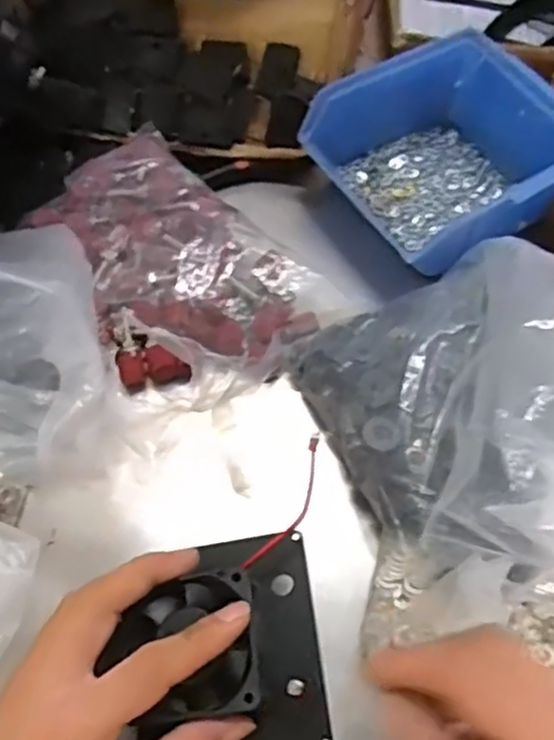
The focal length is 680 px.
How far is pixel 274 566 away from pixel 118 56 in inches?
13.67

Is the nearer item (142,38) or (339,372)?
(339,372)

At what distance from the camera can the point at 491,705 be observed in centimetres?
21.2

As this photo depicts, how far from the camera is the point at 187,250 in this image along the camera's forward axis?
39.4cm

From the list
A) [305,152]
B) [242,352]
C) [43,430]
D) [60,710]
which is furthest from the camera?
[305,152]

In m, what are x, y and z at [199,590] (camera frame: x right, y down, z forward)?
(-0.036, 0.101, 0.304)

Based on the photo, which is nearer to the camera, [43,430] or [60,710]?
[60,710]

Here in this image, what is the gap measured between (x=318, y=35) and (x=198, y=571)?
362mm

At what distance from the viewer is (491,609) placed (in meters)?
0.294

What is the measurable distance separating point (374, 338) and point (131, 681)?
213mm

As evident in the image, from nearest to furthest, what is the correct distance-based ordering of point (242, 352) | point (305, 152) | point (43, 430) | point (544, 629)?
point (43, 430) → point (544, 629) → point (242, 352) → point (305, 152)

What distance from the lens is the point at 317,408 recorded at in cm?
38.5

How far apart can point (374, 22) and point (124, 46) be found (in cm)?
22.5

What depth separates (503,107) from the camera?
45.8cm

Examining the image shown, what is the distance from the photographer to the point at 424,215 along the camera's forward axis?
0.462 meters

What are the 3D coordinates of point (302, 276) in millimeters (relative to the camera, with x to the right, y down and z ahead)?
(15, -53, 403)

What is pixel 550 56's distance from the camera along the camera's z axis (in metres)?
0.499

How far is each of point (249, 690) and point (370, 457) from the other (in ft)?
0.430

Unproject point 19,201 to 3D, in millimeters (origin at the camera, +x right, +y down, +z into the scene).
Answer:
(-163, -105, 437)

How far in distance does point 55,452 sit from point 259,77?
0.302 meters

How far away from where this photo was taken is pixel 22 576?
0.928 feet

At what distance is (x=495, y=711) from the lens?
0.689 feet
